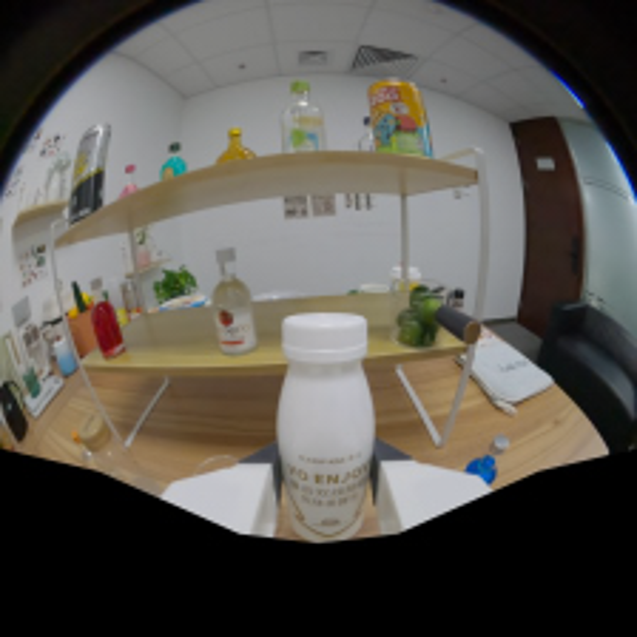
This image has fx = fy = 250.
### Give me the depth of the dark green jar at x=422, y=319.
20.7 cm

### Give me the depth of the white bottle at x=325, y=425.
8.9 cm

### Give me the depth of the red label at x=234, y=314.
21.0 cm

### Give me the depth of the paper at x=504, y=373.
36.7 cm

